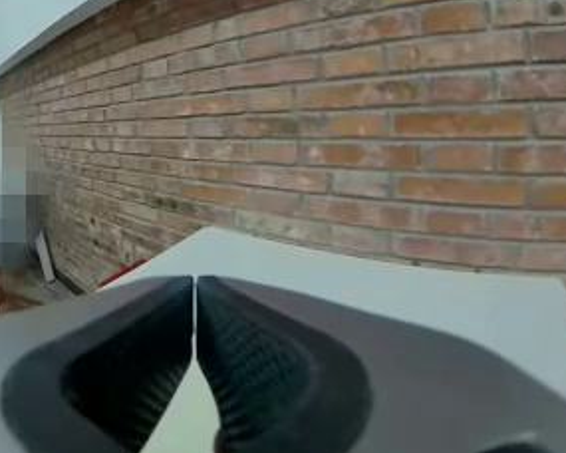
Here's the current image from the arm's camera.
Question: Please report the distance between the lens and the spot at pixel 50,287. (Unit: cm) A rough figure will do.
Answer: 167 centimetres.

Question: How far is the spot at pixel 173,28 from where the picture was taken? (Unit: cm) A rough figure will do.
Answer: 62 centimetres.

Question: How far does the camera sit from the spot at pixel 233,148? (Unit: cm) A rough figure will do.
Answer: 70 centimetres.

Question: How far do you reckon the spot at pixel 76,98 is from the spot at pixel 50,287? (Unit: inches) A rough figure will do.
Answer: 55 inches.

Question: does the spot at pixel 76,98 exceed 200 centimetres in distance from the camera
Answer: Nope.

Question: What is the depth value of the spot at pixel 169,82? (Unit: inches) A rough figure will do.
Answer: 27 inches.

